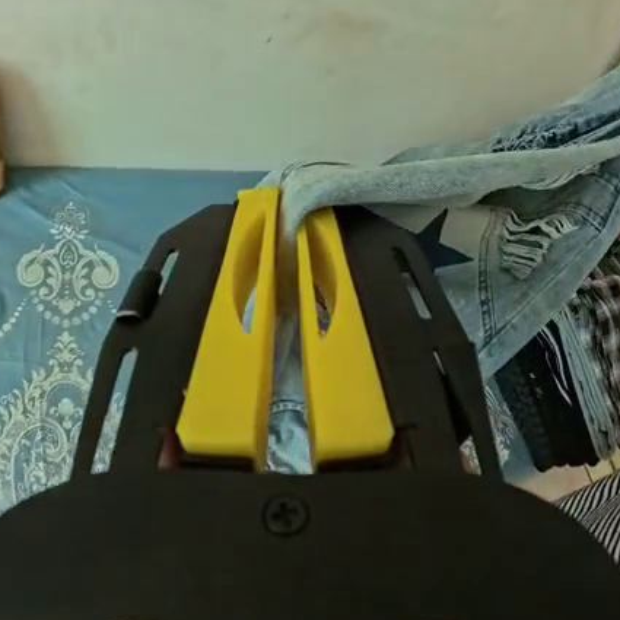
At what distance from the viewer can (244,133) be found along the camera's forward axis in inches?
47.42

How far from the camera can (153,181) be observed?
119.2 cm

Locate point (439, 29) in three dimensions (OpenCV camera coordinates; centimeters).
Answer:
(42.5, -84.5, 104.3)

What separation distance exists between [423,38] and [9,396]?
1494mm

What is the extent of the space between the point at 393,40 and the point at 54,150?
43.82 inches

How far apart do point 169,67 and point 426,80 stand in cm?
84.1

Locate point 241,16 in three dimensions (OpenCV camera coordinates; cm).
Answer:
(-17.6, -74.9, 87.0)

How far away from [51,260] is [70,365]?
30.7 centimetres

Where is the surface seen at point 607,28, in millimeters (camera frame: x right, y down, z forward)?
(1264, -1050, 1153)

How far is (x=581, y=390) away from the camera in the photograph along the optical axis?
975 millimetres

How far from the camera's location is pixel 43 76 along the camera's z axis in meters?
0.836

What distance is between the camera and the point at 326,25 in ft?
3.124

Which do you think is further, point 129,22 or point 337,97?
point 337,97

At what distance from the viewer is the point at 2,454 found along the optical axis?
2.326ft

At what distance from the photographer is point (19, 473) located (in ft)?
2.317

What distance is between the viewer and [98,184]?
44.15 inches

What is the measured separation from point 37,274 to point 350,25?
111.1cm

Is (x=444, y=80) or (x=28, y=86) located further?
(x=444, y=80)

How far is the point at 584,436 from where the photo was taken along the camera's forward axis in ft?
3.172

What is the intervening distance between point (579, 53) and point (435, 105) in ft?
2.367

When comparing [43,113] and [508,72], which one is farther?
[508,72]
